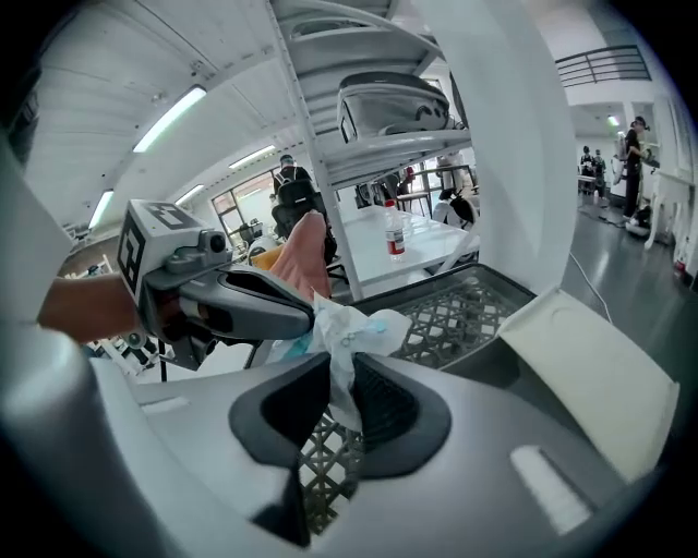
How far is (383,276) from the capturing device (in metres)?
0.58

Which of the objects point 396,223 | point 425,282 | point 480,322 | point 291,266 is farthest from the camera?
point 291,266

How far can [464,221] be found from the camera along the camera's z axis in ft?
3.06

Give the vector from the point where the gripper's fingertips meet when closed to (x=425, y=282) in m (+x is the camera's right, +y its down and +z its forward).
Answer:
(0.209, -0.033, 0.296)

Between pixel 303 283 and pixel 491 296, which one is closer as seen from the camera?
pixel 491 296

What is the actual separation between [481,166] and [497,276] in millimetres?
320

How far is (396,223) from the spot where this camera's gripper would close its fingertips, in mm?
536

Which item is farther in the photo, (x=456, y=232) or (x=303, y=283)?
(x=303, y=283)

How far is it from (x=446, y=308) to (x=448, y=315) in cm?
1.9

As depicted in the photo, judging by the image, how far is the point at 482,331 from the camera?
0.26 meters

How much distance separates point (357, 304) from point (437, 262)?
37.8cm

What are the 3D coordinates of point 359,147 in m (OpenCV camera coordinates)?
(0.033, -0.351, 0.387)

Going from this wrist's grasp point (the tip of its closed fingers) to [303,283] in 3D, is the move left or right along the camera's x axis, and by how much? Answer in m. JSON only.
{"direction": "left", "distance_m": 0.270}

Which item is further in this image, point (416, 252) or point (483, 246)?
point (416, 252)

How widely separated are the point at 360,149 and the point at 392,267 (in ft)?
1.34

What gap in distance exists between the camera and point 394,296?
15.96 inches

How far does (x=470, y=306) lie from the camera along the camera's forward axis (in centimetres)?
30.9

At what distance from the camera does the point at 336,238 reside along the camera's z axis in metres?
0.46

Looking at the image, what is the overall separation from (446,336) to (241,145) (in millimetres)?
5123

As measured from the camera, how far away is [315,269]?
3.509ft

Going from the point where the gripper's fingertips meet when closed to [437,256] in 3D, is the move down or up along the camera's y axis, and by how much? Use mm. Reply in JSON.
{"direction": "up", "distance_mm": 123}

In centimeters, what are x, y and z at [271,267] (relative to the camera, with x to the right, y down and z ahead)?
(-49.9, -5.0, 102.3)

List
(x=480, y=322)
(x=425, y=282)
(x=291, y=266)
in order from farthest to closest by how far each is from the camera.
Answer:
1. (x=291, y=266)
2. (x=425, y=282)
3. (x=480, y=322)

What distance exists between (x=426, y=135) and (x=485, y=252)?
16.31 inches

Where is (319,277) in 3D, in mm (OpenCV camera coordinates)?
(-191, 15, 1098)

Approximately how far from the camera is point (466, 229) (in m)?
0.94

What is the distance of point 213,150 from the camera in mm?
2612
